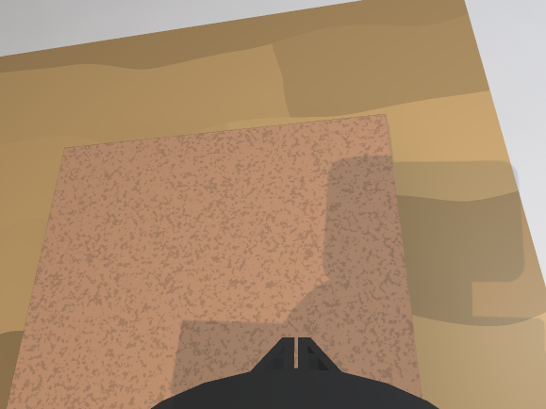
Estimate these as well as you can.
how far till the fingertips are even with the box located at (x=206, y=275)
Report lengths in millimeters. 61 millimetres along the approach axis.
Compute the x-y correction (tool frame, no approach) needed to point the gripper at the point at (x=8, y=15). Report lengths in millimeters. Move the gripper 206 millimetres left and 142 millimetres up.
Distance from the jaw tips to the point at (x=7, y=177) along the approach axis, in millimeters? Around 142 millimetres to go.
hmm, the box located at (x=206, y=275)... left of my hand or right? For the box located at (x=206, y=275), it's left.
